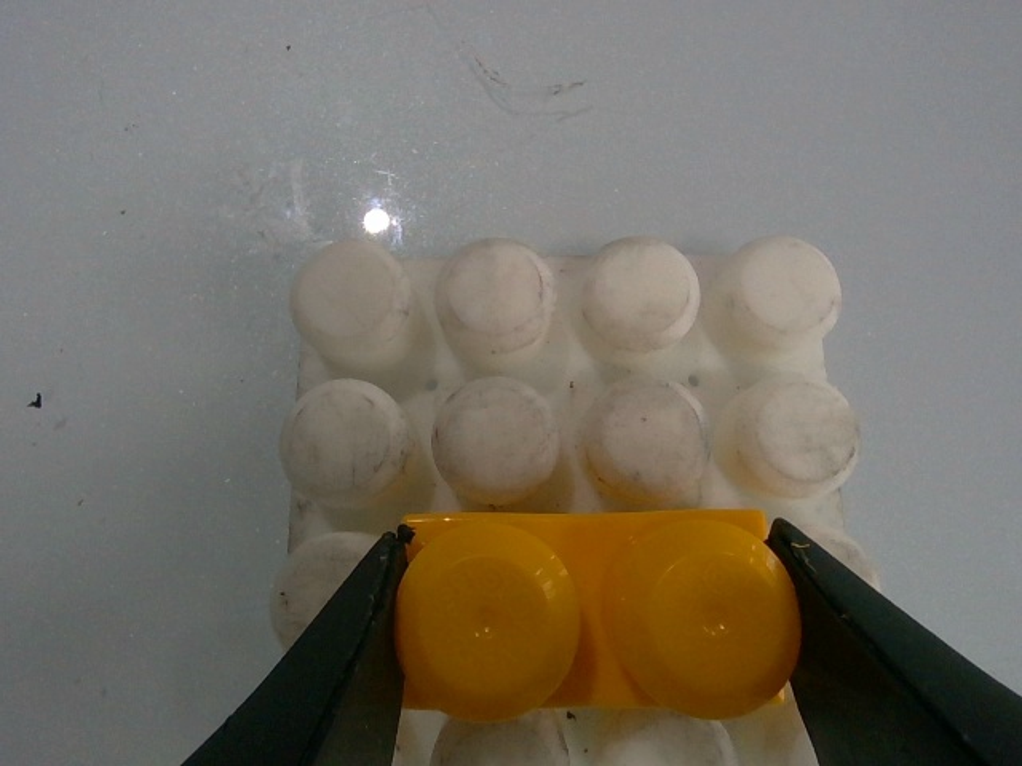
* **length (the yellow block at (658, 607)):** 5.2 cm
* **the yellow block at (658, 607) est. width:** 2.7 cm
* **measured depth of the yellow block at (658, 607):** 8.2 cm
